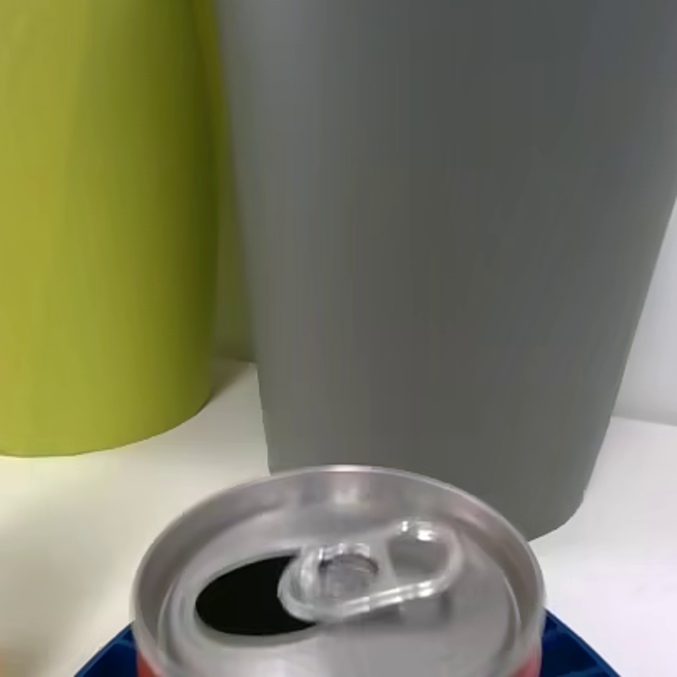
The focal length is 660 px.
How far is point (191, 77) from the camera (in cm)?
29.2
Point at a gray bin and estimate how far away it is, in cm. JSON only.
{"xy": [460, 151], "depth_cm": 19.4}
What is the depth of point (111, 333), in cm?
30.9
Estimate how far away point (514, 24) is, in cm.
17.6
